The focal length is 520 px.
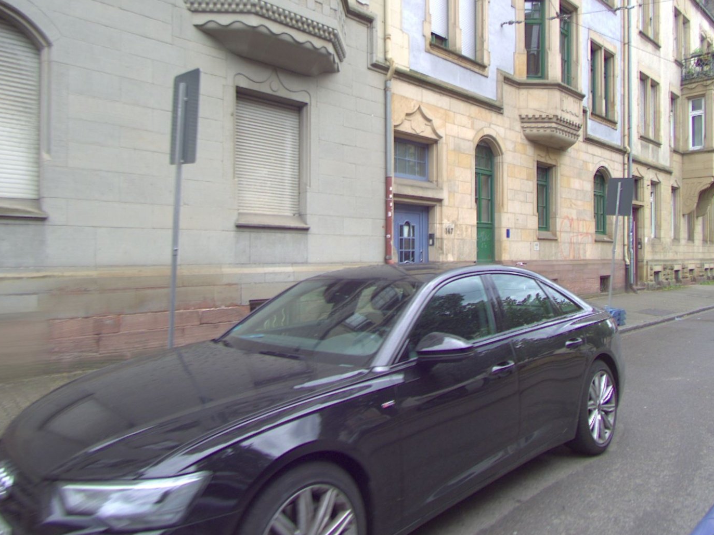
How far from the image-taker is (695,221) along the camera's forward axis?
2340cm

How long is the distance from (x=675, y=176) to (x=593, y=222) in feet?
26.3

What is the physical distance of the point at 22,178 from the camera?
18.1ft

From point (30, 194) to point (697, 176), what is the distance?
24.0 m

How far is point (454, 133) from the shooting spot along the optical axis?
10.9m

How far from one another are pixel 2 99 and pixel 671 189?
22380 mm

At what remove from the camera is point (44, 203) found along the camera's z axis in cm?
551

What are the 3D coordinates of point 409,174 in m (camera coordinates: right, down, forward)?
(1.04, -1.79, 10.36)

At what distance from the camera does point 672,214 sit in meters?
20.9

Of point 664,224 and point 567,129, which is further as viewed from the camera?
point 664,224

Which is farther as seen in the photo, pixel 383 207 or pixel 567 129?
pixel 567 129

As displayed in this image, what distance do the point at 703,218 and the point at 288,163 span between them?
74.7ft

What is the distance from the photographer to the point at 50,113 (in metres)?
5.53

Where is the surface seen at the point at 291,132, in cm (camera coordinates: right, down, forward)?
(-105, -208, 813)

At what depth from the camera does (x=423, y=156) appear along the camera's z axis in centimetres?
1076

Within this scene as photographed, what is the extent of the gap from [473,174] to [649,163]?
382 inches

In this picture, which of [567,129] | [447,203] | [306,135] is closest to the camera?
[306,135]

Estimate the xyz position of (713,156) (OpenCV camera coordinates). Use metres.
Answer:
(14.13, -4.27, 21.44)

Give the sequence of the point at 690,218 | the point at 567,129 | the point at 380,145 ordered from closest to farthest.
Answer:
the point at 380,145
the point at 567,129
the point at 690,218

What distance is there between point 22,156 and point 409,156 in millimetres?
6997

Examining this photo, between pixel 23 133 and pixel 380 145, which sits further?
pixel 380 145

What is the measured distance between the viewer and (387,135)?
30.6 ft

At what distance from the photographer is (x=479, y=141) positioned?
39.4 feet
